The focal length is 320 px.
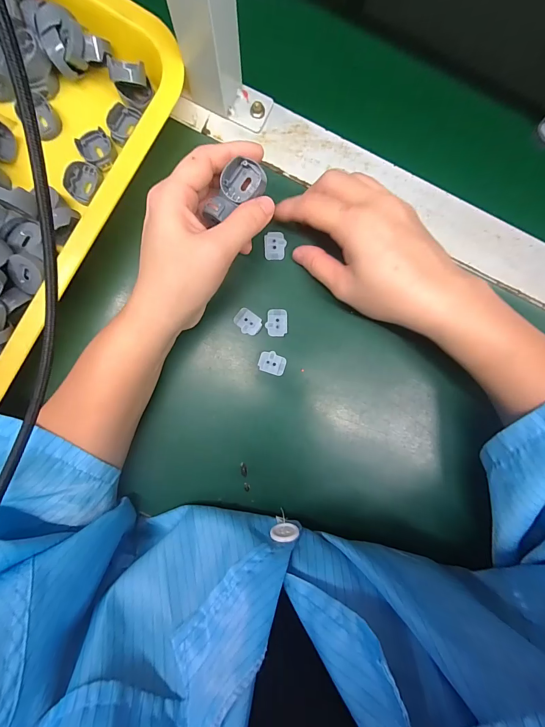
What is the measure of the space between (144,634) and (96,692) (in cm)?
3.5

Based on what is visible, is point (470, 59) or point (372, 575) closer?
point (372, 575)

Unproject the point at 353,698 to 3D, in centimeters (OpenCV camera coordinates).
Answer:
(3.8, 15.6, 14.8)

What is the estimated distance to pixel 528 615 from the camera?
0.188 metres

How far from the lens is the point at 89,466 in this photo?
0.204 meters

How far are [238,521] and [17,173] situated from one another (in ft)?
1.043

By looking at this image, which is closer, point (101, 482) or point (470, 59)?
point (101, 482)

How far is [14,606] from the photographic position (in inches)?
6.08

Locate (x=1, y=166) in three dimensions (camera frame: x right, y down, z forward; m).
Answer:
(-0.207, -0.151, 0.242)

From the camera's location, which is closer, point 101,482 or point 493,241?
point 101,482

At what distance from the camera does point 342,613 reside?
16.9 cm

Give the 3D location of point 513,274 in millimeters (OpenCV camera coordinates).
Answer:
(200, -74, 263)

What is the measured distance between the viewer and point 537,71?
834 mm

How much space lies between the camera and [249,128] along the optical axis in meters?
0.256

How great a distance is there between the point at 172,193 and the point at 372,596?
0.884ft

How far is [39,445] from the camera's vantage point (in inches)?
7.43

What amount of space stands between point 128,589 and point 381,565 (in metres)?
0.159

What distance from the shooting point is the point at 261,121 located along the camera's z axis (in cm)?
25.6

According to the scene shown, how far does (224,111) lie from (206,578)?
33.7 cm

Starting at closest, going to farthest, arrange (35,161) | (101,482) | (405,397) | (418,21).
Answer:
(35,161) → (101,482) → (405,397) → (418,21)

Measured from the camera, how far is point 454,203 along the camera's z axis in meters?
0.261

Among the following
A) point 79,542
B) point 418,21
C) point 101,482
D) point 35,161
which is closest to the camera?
point 35,161

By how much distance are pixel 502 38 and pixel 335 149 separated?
111.8cm
